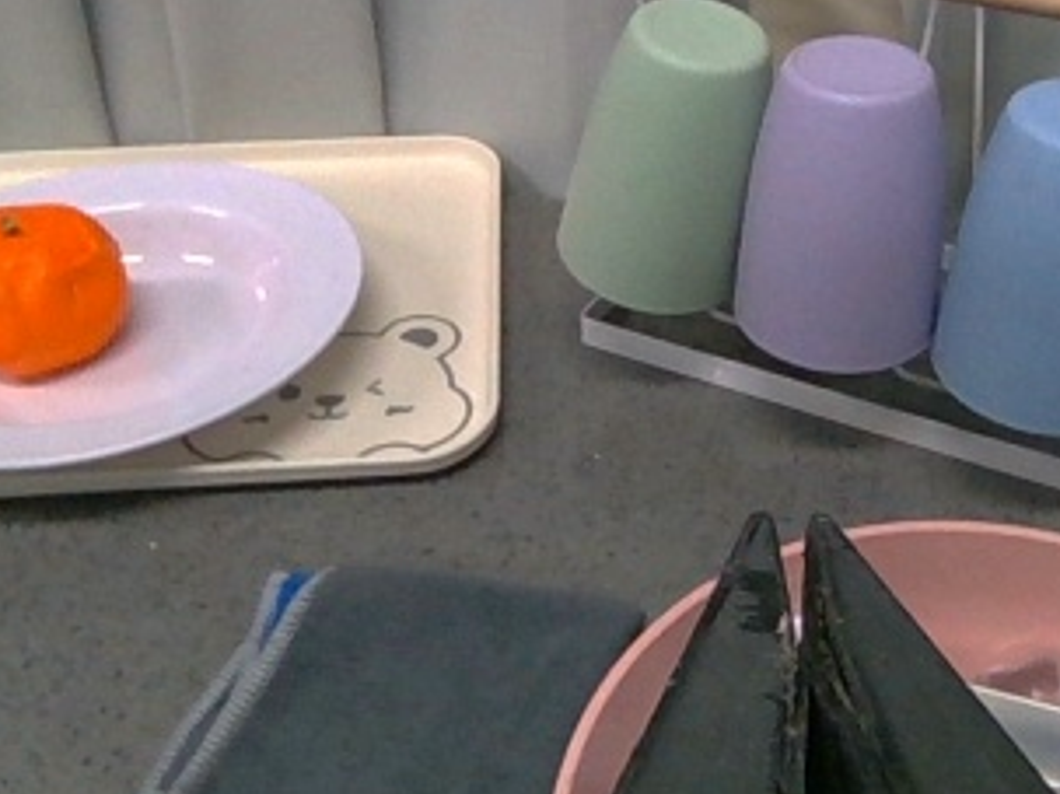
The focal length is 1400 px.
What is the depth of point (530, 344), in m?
0.627
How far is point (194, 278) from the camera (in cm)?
66.1
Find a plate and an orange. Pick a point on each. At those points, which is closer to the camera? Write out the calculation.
Plate: at (236, 299), depth ≈ 64.6 cm
Orange: at (29, 285), depth ≈ 56.5 cm
Depths: 56.5 < 64.6
Answer: orange
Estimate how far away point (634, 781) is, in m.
0.073
